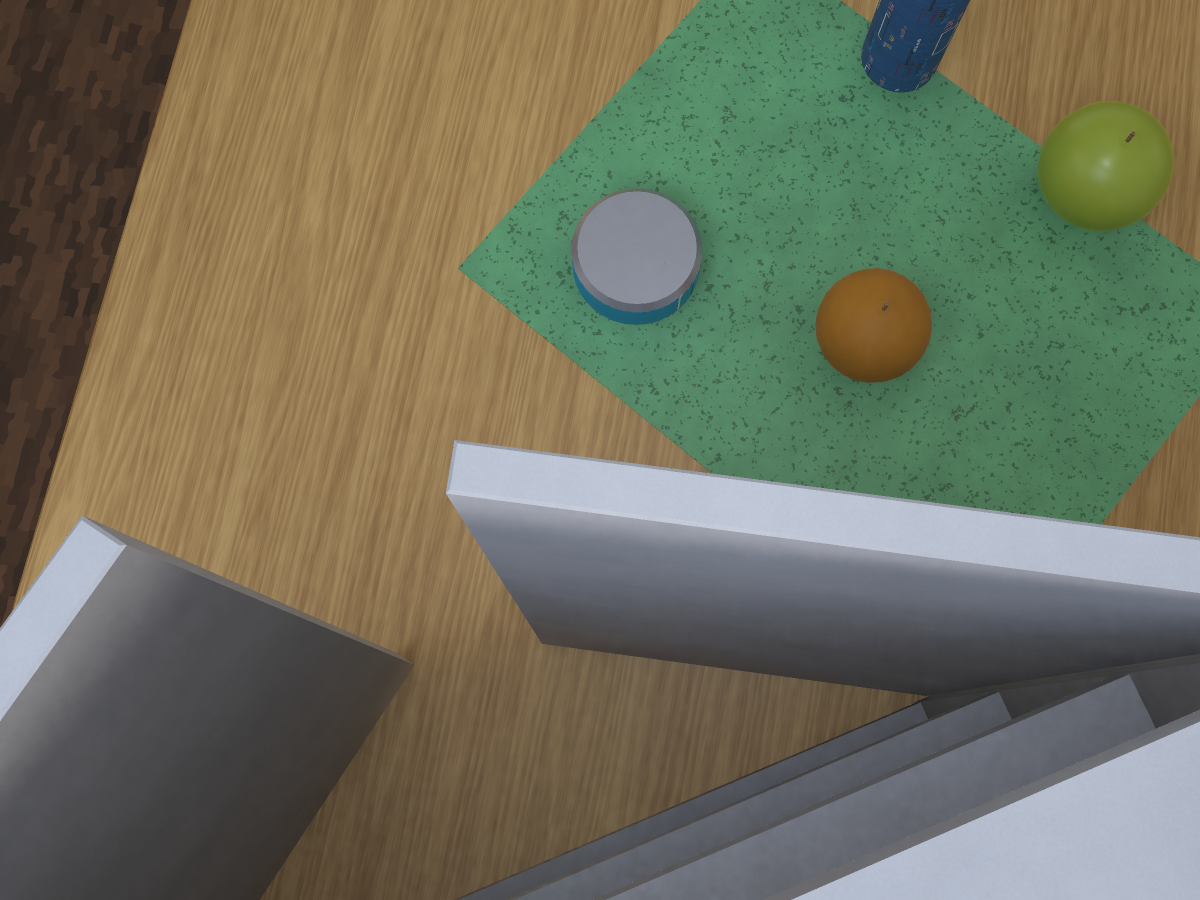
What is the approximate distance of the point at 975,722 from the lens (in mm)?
649

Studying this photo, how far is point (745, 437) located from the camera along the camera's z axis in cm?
86.8

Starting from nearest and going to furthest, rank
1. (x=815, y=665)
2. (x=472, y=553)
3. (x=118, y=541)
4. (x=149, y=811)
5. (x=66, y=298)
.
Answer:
(x=118, y=541), (x=149, y=811), (x=815, y=665), (x=472, y=553), (x=66, y=298)

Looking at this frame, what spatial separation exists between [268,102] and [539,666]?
1.413 ft

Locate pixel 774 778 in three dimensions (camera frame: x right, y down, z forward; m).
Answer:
(0.105, 0.198, 0.805)

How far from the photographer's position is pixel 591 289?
0.86m

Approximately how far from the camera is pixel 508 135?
3.006 feet

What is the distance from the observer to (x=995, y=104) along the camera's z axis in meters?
0.92

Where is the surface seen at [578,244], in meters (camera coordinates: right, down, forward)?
(-0.014, -0.133, 0.861)

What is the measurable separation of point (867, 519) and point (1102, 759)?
82mm

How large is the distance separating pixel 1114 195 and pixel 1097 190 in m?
0.01

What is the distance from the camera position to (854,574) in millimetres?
377

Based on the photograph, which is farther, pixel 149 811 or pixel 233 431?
pixel 233 431

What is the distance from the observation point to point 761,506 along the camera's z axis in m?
0.34

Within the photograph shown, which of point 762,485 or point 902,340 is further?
point 902,340

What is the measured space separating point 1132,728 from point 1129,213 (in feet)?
1.51

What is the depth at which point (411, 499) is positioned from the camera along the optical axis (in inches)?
33.92
